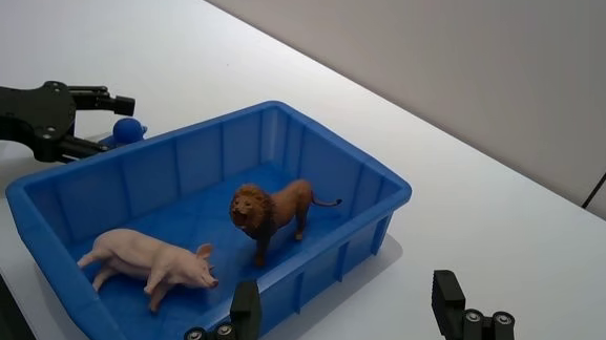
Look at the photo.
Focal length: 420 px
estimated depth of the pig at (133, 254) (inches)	11
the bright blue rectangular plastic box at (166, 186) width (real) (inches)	7
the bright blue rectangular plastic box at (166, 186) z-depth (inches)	14
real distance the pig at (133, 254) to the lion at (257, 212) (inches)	4
